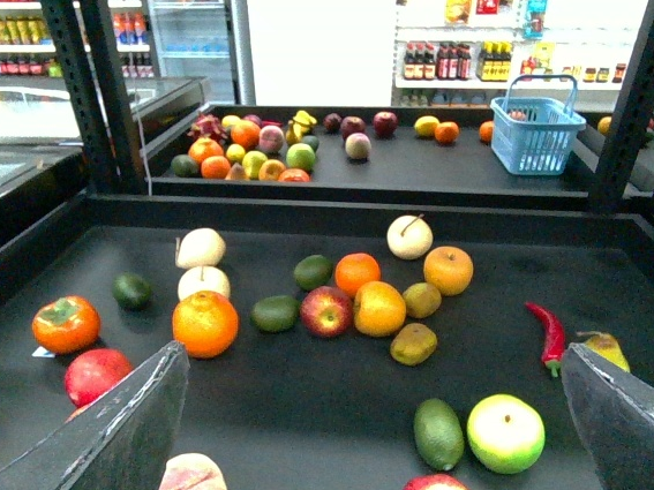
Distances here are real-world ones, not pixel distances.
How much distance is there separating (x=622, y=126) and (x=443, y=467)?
2.544 feet

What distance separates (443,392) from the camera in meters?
0.627

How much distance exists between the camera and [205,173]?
133.4 cm

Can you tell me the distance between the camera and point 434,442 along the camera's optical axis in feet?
1.702

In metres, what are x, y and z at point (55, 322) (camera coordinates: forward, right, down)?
(0.669, -0.396, 0.113)

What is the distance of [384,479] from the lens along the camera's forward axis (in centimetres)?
51.6

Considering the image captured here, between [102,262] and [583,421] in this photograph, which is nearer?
[583,421]

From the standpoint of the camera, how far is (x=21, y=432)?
581mm

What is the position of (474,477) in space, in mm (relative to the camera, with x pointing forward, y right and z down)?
(512, 169, 266)

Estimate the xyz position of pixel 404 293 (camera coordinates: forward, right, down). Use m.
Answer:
(0.787, 0.133, 0.083)

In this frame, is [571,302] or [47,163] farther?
[47,163]

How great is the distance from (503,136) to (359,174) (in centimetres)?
49.0

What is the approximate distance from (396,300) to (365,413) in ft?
0.621

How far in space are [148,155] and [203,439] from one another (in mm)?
972

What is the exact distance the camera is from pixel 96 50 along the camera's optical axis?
91.5 centimetres

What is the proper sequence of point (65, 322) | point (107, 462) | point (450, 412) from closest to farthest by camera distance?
point (107, 462) < point (450, 412) < point (65, 322)

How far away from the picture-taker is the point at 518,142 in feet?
4.512

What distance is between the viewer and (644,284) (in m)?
0.846

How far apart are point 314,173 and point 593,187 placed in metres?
0.779

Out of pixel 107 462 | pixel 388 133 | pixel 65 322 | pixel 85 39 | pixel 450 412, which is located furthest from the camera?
pixel 388 133

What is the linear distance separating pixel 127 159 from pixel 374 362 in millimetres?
735

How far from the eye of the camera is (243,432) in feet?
1.892
